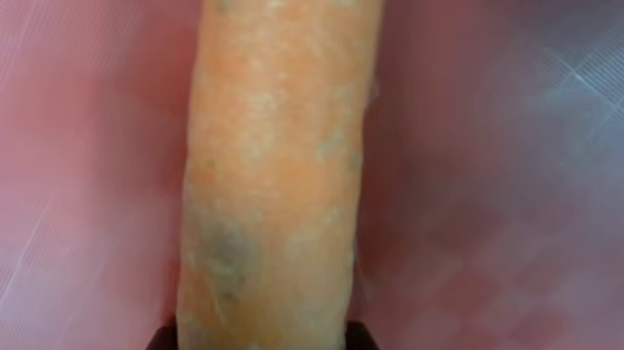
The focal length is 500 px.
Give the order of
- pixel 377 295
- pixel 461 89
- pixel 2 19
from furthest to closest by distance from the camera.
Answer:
pixel 377 295 → pixel 461 89 → pixel 2 19

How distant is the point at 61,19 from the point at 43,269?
4.5 cm

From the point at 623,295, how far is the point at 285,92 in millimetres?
102

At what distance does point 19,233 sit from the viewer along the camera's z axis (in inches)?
3.10

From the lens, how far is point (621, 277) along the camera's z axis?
0.386 feet

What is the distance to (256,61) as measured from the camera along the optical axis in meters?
0.064

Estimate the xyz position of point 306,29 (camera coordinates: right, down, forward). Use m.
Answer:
(-0.001, -0.018, 0.063)

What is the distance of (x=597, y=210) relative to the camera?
4.13 inches

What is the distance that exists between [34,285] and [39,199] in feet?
0.061

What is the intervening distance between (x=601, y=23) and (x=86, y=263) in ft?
0.311

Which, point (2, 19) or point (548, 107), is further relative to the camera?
point (548, 107)

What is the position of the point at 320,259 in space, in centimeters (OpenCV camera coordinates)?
(0.1, 1.2, 7.3)

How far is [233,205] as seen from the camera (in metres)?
0.070

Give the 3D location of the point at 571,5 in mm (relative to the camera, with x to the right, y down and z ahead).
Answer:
(40, -26, 80)

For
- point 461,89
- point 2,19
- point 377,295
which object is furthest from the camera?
point 377,295

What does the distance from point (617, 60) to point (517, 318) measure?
6.0cm

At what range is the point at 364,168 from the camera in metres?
0.087

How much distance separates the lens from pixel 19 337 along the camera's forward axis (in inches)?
3.54

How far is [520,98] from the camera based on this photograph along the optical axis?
0.285 ft

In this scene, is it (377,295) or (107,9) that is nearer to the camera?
(107,9)

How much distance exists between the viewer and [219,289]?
73mm

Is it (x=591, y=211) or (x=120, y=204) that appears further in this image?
(x=591, y=211)

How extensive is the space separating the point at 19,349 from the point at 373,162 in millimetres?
77
